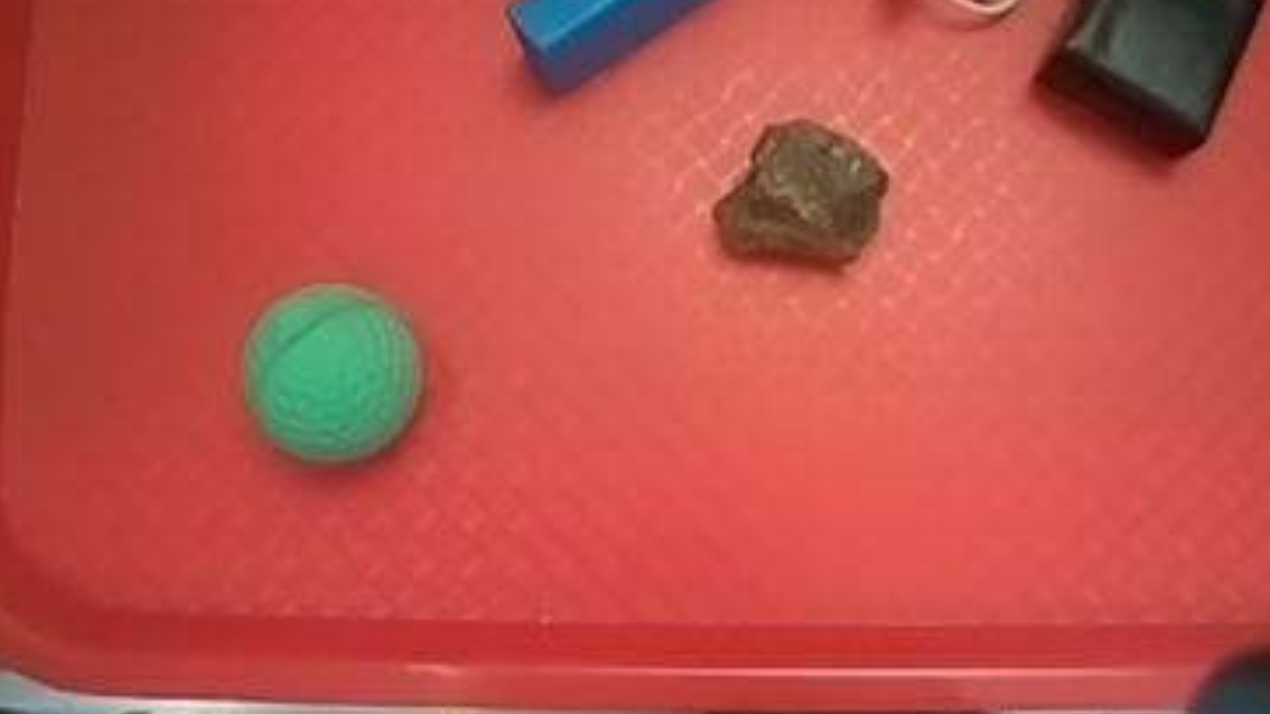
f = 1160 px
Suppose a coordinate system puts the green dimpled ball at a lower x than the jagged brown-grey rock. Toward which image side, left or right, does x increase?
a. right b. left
a
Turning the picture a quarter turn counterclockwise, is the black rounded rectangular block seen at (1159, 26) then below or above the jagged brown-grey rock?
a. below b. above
b
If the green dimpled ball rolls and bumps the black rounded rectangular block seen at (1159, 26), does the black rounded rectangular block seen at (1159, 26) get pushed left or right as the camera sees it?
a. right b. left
a
